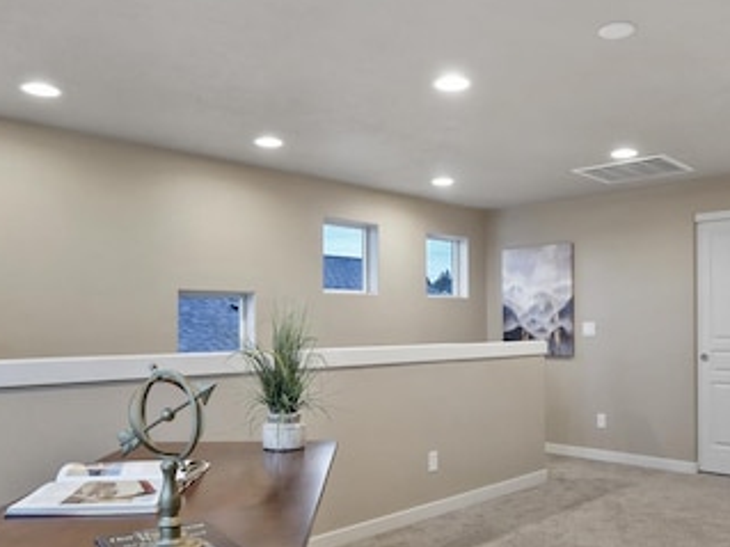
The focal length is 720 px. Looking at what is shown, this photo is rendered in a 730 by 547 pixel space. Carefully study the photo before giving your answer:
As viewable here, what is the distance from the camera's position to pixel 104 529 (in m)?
1.48

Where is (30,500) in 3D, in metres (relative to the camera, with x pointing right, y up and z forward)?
(-0.74, -0.51, 1.67)

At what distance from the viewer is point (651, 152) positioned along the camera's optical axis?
15.0ft

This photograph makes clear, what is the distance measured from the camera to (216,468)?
2064 mm

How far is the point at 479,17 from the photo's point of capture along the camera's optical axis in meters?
2.66

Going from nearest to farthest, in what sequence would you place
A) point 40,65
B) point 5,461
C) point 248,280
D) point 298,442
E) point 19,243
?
point 298,442
point 5,461
point 40,65
point 19,243
point 248,280

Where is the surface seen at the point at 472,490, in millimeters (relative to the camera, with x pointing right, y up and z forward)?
(683, -1372, 4406)

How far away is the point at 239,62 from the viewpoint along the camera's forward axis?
3.23 metres

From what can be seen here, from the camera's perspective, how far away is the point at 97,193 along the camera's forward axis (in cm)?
446

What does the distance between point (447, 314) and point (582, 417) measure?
1.51 meters

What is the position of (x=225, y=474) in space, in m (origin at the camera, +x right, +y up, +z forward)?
(-0.37, -0.55, 1.97)

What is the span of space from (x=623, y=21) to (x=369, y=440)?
94.2 inches

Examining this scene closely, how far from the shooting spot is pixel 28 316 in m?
4.15

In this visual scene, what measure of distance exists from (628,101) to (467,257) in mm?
3303

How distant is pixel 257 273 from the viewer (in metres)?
5.13

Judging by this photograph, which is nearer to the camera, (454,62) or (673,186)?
(454,62)

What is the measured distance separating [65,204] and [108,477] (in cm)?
277

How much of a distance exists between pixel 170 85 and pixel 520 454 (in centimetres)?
313

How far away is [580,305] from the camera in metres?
6.12

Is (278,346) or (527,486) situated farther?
(527,486)

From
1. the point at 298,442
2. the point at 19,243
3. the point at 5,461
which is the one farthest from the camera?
the point at 19,243

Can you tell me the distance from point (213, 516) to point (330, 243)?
428cm
